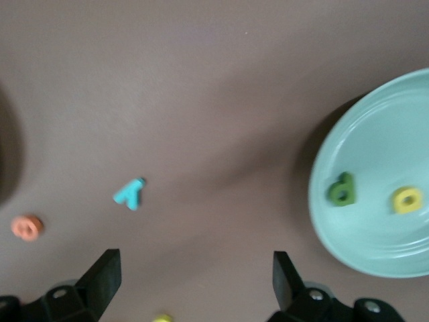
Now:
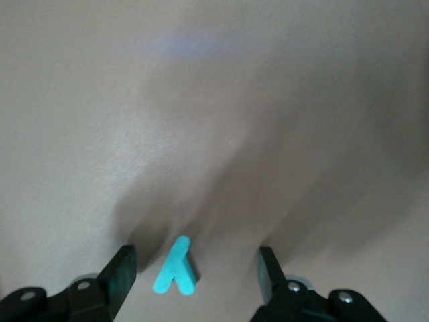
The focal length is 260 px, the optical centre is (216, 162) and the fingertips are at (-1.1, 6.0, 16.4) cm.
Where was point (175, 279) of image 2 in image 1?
[127, 199]
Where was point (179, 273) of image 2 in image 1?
[131, 198]
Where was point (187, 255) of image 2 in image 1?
[138, 192]
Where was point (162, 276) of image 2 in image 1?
[121, 195]
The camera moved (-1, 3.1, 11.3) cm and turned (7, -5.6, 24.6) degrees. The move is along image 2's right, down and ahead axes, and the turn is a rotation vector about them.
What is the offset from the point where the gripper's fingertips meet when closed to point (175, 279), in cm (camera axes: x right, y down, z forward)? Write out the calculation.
In image 1: (127, 199)
Lens distortion: small
Without the rotation = (127, 199) rotated by (-7, 5.6, -24.6) degrees = (182, 259)
Shift in y = 259 - 279 = -20 px
Pixels from centre = 259 - 162 = 97 px
Depth = (focal length × move down - pixels from centre × move ahead) / shift = (260 × 3.1 - 97 × 11.3) / (-20) = (806 - 1096.1) / (-20) = -290.1 / (-20) = 14.5 cm
Right of the camera = (x - centre x) × depth / focal length = (175 - 216) × 14.5 / 260 = -2.3 cm
Down from the camera = (y - centre y) × depth / focal length = (279 - 162) × 14.5 / 260 = 6.5 cm
From the fingertips = (right, down, depth) - fingertips = (-2.3, 6.5, 14.5) - (-1.1, 6.0, 16.4) = (-1.2, 0.5, -1.9) cm
Would the fingertips close on that exact spot? yes
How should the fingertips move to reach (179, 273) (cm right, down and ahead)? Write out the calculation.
In image 1: (131, 198)
Lens distortion: small
Without the rotation = (131, 198) rotated by (-7, 5.6, -24.6) degrees = (185, 256)
Shift in y = 256 - 273 = -17 px
Pixels from centre = 256 - 162 = 94 px
Depth = (focal length × move down - pixels from centre × move ahead) / shift = (260 × 3.1 - 94 × 11.3) / (-17) = (806 - 1062.2) / (-17) = -256.2 / (-17) = 15.1 cm
Right of the camera = (x - centre x) × depth / focal length = (179 - 216) × 15.1 / 260 = -2.1 cm
Down from the camera = (y - centre y) × depth / focal length = (273 - 162) × 15.1 / 260 = 6.4 cm
From the fingertips = (right, down, depth) - fingertips = (-2.1, 6.4, 15.1) - (-1.1, 6.0, 16.4) = (-1.0, 0.4, -1.3) cm
Would the fingertips close on that exact spot? yes
